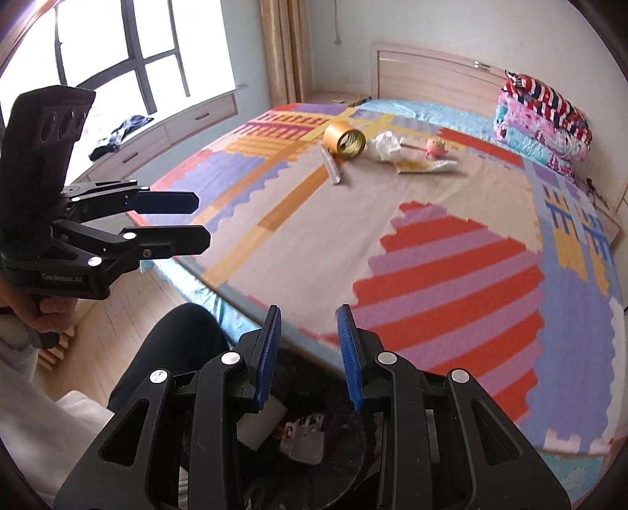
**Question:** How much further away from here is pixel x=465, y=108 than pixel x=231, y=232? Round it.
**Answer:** 106 cm

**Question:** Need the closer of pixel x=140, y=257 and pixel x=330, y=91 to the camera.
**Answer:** Pixel x=140, y=257

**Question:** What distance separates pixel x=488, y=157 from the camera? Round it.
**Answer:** 31 cm

